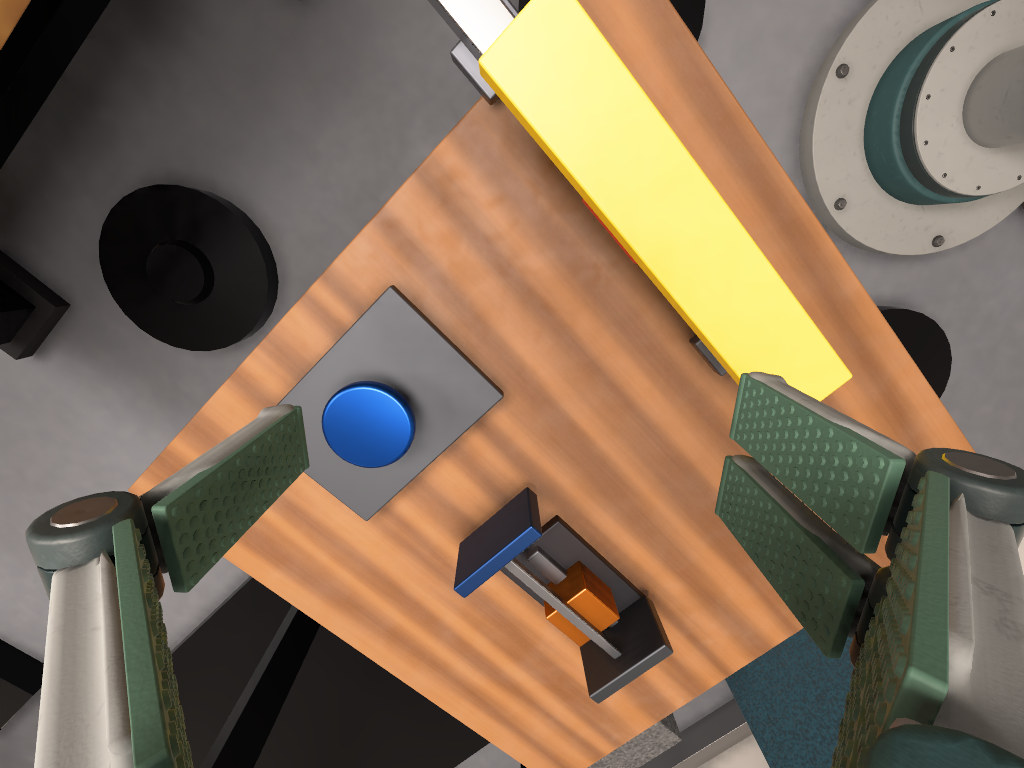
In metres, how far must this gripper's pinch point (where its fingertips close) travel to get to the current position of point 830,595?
0.106

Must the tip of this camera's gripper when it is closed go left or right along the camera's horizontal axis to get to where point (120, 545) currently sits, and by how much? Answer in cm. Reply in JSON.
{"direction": "left", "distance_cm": 8.4}

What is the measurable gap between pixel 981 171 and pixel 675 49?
97.3 cm

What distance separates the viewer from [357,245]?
351mm

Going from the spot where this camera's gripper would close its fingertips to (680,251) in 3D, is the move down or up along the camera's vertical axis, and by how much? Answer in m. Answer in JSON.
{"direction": "up", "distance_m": 0.098}

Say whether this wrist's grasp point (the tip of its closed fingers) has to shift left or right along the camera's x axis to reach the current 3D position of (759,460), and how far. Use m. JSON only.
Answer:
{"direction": "right", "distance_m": 0.082}

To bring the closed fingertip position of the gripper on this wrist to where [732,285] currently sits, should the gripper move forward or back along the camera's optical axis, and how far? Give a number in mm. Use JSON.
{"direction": "forward", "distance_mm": 88}

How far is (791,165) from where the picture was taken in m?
0.993

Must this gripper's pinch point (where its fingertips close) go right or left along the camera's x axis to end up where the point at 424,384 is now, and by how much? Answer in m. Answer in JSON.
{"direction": "left", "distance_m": 0.075}

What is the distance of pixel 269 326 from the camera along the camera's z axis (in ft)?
3.533

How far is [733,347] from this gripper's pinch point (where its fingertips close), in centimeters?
17.4

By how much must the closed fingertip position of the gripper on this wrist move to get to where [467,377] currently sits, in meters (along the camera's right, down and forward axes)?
(-0.039, -0.028, 0.200)

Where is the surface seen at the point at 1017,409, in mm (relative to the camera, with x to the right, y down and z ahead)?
(1358, 68, 1195)

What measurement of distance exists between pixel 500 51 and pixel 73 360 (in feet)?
4.534

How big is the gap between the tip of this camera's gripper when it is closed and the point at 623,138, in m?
0.175

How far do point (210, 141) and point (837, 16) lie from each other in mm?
1329

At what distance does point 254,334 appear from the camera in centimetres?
108.2

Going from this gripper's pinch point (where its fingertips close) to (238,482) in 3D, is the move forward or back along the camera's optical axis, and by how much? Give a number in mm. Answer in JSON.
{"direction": "back", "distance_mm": 41}

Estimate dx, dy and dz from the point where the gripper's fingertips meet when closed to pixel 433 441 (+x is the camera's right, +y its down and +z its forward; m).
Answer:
(-0.071, 0.028, 0.218)

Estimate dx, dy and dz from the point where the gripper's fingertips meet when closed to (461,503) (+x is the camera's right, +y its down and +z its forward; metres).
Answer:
(-0.050, 0.092, 0.252)
